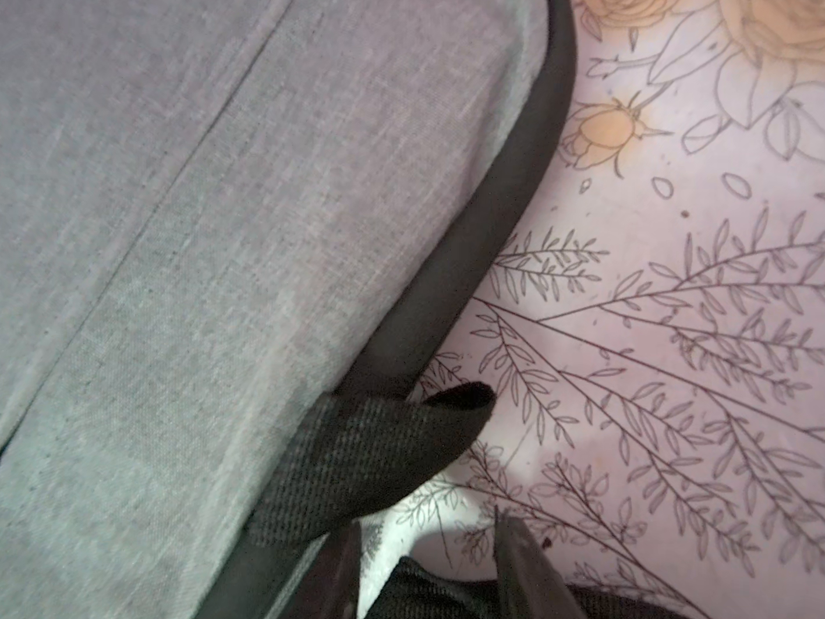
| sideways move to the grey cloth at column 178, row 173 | 6.2 cm to the left |
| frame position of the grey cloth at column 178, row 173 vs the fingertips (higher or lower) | higher |
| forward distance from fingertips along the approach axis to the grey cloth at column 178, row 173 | 3.8 cm |
